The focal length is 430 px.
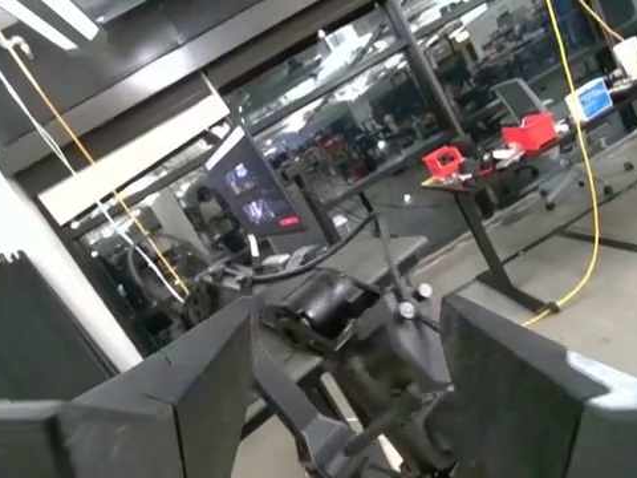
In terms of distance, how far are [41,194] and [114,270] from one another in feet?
2.655

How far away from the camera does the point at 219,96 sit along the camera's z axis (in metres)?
3.382

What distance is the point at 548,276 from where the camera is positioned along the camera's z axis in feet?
8.367

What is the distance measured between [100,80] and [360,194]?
2.183 metres

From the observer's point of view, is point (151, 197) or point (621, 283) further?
point (151, 197)

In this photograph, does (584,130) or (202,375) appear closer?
(202,375)

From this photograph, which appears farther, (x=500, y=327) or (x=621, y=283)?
(x=621, y=283)

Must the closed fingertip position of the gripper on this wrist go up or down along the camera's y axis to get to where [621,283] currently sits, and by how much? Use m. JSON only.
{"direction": "down", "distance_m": 0.203}

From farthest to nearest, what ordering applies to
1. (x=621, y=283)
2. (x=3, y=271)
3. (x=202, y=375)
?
(x=3, y=271), (x=621, y=283), (x=202, y=375)

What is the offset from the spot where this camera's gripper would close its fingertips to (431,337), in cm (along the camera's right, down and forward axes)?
(8.4, 6.3, 24.6)

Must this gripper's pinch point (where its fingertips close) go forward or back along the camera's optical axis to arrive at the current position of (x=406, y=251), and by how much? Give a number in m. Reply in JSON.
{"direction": "forward", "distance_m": 1.073}

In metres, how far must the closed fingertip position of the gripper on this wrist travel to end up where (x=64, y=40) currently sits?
2.434

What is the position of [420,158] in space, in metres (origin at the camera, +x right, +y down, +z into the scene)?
(0.864, -0.684, 3.671)

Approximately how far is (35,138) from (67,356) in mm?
1625

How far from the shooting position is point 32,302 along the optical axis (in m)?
2.983

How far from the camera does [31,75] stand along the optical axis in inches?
118.96

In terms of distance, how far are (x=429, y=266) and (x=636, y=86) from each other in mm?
1910

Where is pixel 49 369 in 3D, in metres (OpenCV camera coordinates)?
(-1.809, 0.880, 2.845)

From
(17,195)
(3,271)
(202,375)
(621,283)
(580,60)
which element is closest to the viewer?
(202,375)

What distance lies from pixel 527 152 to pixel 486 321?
237.1cm

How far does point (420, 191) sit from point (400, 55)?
115.1cm

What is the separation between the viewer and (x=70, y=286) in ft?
10.828

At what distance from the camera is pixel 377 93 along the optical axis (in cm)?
361.2

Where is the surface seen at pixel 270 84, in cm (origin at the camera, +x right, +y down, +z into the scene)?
(-39.6, -126.2, 349.7)

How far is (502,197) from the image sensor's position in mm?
4132

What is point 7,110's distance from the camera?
10.329ft

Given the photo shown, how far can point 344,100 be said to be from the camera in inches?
141.79
